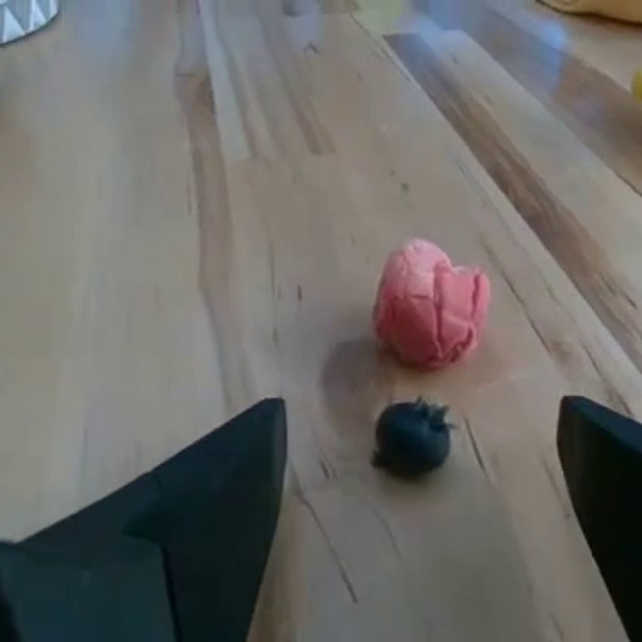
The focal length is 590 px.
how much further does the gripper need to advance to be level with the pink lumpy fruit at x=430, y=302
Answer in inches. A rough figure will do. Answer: 1 in forward.
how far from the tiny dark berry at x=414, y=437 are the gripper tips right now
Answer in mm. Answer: 8 mm, roughly.
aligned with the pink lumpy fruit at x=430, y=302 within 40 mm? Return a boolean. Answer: True
